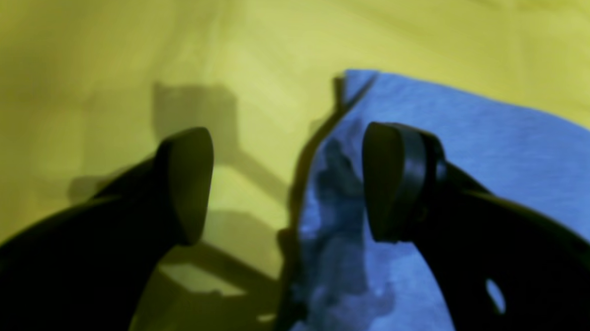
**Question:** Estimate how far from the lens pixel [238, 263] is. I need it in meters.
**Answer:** 0.128 meters

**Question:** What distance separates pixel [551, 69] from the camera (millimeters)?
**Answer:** 205 millimeters

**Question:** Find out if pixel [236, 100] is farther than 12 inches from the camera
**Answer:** No

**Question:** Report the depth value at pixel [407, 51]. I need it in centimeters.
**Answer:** 17.6 centimeters

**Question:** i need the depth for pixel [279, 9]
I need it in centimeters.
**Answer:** 15.8 centimeters

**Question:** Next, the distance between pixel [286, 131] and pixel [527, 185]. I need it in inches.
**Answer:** 6.2 inches

